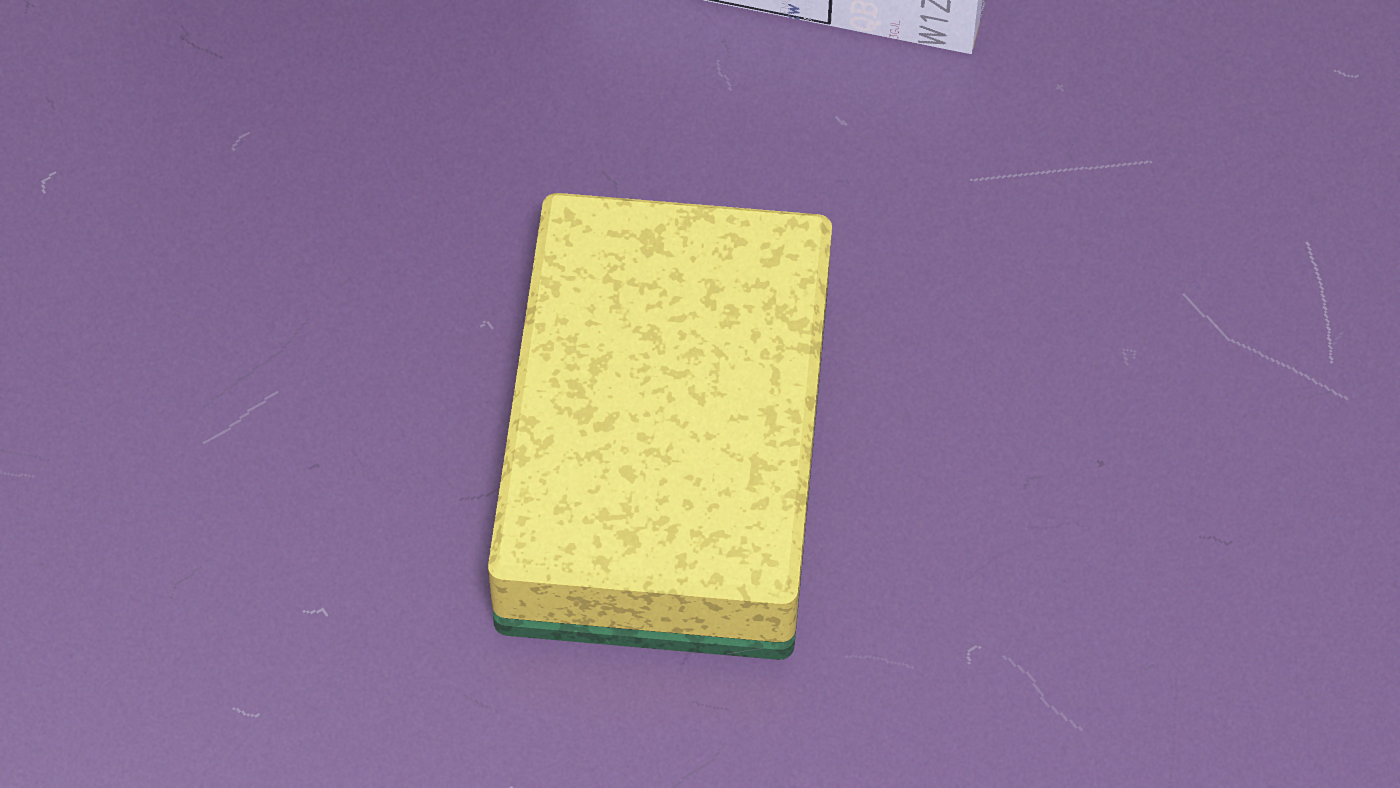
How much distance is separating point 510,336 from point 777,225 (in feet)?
0.195

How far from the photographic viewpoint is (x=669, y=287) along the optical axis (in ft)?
2.152

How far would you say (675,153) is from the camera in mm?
704

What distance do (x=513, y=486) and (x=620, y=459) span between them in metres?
0.021

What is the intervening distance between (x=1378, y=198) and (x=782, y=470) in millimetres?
151

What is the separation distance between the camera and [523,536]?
0.626 meters

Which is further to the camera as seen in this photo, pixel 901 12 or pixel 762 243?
pixel 901 12

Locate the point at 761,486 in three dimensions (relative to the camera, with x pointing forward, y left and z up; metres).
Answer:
(0.632, -0.011, -0.017)

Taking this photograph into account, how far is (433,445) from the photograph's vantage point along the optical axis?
0.665m

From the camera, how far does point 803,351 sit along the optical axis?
0.648 meters

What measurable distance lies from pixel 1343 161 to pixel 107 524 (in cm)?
26.3

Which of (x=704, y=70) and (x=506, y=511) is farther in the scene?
(x=704, y=70)

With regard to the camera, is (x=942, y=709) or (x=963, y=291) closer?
(x=942, y=709)

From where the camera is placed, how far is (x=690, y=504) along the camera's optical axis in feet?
2.066

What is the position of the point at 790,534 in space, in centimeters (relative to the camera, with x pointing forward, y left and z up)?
(62.6, -1.7, -2.6)

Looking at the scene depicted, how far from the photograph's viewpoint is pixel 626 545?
0.625 meters

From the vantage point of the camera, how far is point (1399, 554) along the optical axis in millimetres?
653
